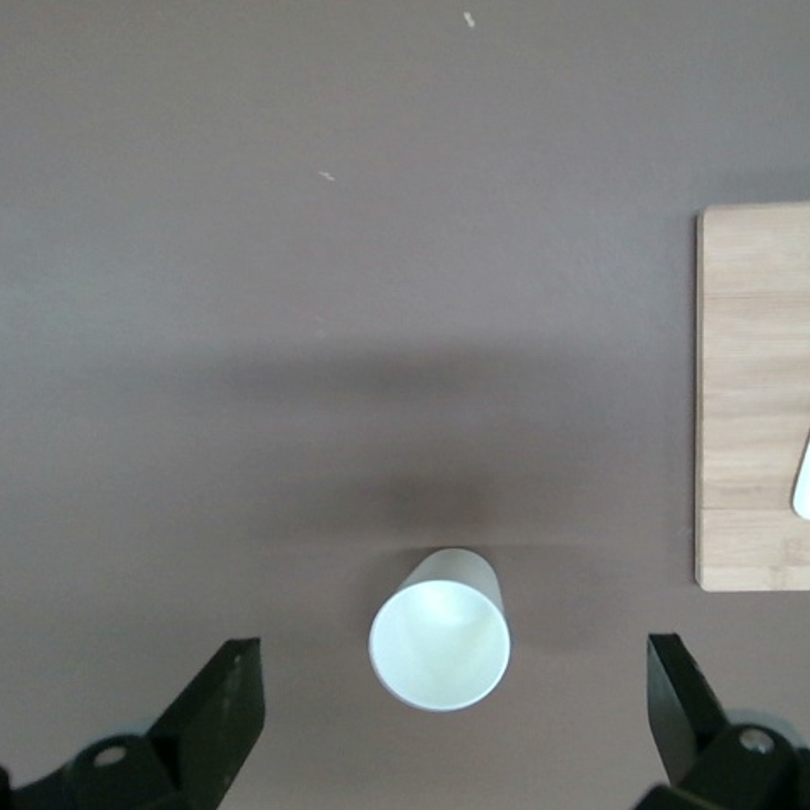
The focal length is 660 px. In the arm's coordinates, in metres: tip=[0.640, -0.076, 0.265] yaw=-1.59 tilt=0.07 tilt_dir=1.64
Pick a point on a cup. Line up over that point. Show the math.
Cup: pixel (439, 674)
Going straight down, the gripper lands at: (504, 451)
Error right in the picture: about -0.038 m
Error up in the picture: about -0.124 m
Picture right, in the arm's axes = (cos(yaw), sin(yaw)) = (cos(-1.59), sin(-1.59)) = (-0.019, -1.000)
Picture up, in the arm's axes = (-sin(yaw), cos(yaw)) = (1.000, -0.019)
Move = error right * picture right + error up * picture up = -0.038 * (-0.019, -1.000) + (-0.124) * (1.000, -0.019) = (-0.123, 0.040) m
Target = tip + move = (0.640, -0.076) + (-0.123, 0.040) = (0.517, -0.036) m
Length of the move = sqrt((-0.123)^2 + 0.040^2) = 0.129 m
Already lined up (within 0.02 m)? 0.129 >= 0.02, so no
